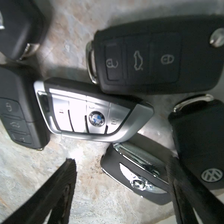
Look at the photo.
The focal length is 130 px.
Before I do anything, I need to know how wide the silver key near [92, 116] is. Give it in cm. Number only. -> 3.7
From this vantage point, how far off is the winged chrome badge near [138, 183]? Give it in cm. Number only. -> 9.9
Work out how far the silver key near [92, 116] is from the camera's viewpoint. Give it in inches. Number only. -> 3.3
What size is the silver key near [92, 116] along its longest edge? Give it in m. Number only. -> 0.074
